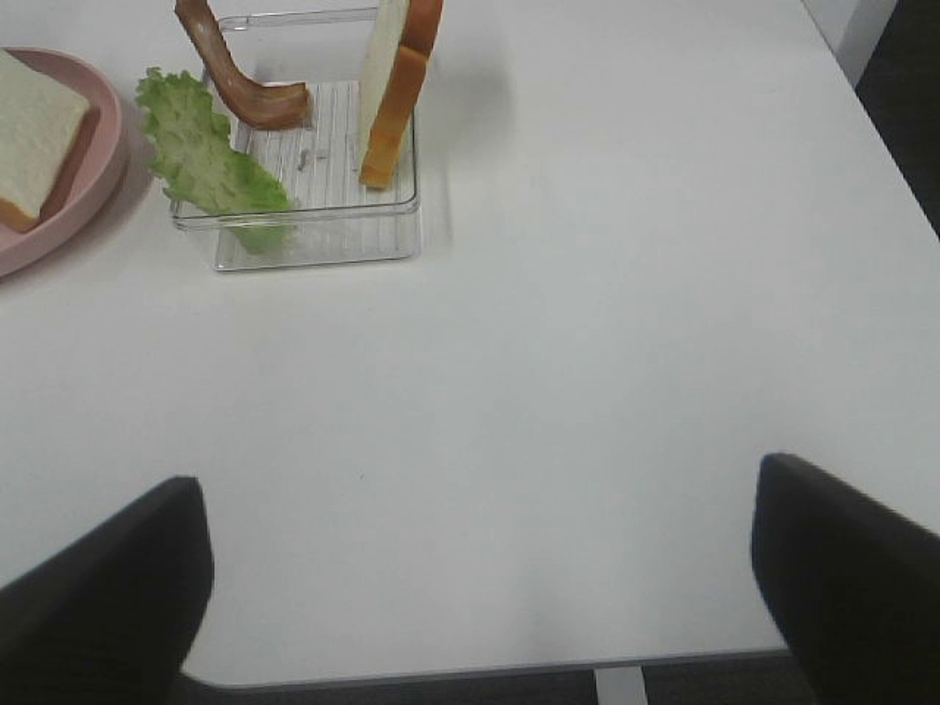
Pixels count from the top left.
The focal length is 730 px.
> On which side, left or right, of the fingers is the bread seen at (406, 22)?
left
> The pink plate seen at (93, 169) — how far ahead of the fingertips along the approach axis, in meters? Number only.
0.371
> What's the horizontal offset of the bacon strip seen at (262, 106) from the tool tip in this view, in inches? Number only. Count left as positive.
5.1
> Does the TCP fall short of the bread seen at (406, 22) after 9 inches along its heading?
Yes
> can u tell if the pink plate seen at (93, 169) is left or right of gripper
left
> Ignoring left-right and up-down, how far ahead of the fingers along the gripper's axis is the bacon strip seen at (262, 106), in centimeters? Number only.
40.9
